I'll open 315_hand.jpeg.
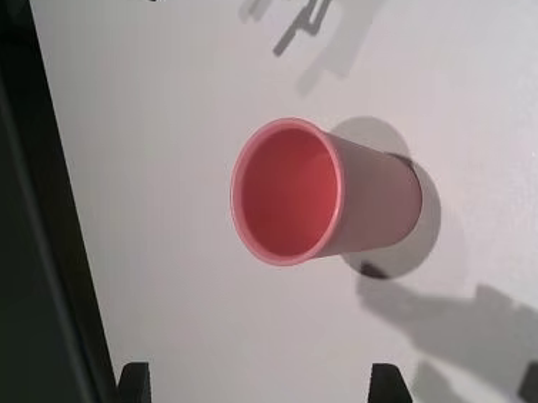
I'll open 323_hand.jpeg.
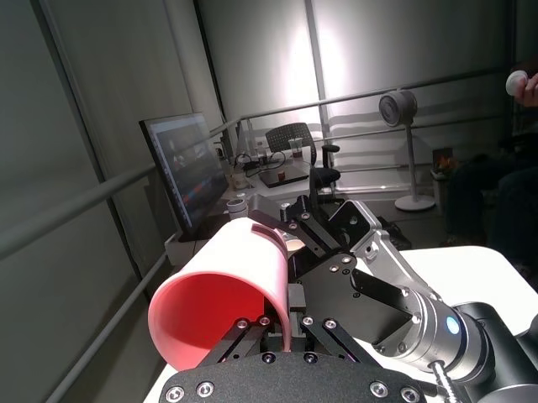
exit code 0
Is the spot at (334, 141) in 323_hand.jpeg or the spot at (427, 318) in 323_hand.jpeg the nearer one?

spot at (427, 318) in 323_hand.jpeg

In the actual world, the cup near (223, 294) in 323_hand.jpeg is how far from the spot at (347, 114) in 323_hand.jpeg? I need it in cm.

307.2

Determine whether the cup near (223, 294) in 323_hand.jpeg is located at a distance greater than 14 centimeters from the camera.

yes

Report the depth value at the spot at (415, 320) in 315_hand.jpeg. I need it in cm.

29.7

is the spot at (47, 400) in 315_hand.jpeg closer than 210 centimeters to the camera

yes

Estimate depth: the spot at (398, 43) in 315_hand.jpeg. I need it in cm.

31.4

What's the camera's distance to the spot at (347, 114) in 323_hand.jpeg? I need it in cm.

305.9

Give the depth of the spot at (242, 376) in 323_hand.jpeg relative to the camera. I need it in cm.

10.1

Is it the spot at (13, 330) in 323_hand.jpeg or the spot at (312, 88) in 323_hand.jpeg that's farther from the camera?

spot at (312, 88) in 323_hand.jpeg

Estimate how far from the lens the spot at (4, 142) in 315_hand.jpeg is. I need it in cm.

119.4

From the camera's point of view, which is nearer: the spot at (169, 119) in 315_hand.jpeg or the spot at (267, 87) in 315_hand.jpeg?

spot at (267, 87) in 315_hand.jpeg

